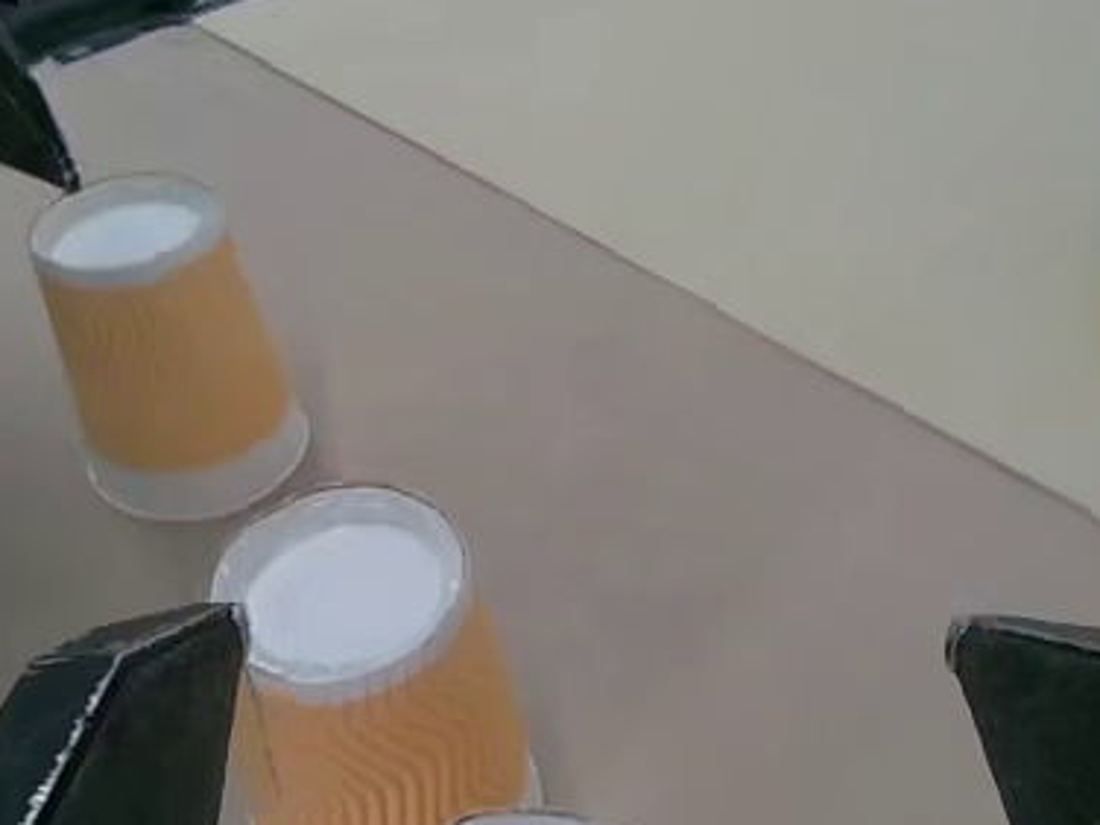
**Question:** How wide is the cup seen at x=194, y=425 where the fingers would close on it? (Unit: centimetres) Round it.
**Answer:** about 6 cm

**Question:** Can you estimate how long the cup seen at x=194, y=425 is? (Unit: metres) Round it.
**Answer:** about 0.10 m

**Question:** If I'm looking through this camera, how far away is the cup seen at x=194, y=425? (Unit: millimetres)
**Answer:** about 339 mm

